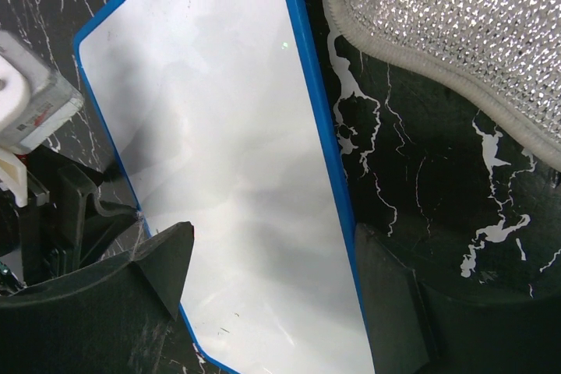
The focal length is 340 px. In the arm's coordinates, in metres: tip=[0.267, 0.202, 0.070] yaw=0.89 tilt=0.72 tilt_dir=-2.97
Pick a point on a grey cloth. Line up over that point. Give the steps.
Grey cloth: pixel (522, 54)
Spot straight below the gripper: (318, 193)
Gap right in the image ≈ 0.077 m
Gap up in the image ≈ 0.073 m
Image right, in the arm's axes = (cos(yaw), sin(yaw)) = (cos(0.89), sin(0.89)) = (0.629, 0.777)
Image up, in the arm's axes = (-sin(yaw), cos(yaw)) = (-0.777, 0.629)
Move = gap right * image right + gap up * image up = 0.077 * (0.629, 0.777) + 0.073 * (-0.777, 0.629) = (-0.008, 0.106) m
Target = tip + move = (0.267, 0.202) + (-0.008, 0.106) = (0.259, 0.308) m
Distance to move = sqrt((-0.008)^2 + 0.106^2) = 0.106 m
Already lined up (within 0.02 m)? 0.106 >= 0.02, so no
